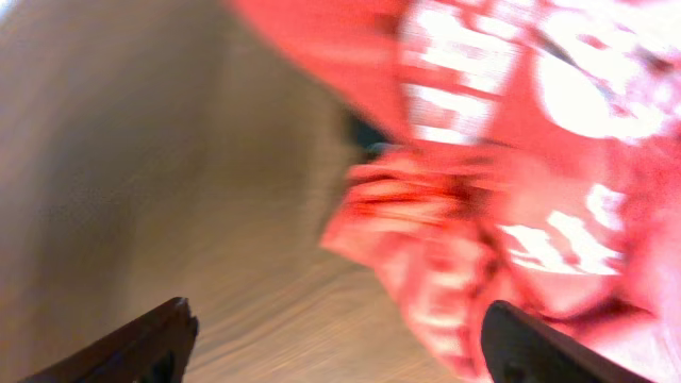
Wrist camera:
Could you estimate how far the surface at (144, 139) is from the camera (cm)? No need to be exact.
31 cm.
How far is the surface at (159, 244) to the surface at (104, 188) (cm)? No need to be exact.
8 cm.
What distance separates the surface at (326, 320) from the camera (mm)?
264 mm.
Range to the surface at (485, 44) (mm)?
209 mm.
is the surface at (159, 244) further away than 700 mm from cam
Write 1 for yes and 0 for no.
0
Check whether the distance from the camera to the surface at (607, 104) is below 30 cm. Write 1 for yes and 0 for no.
1
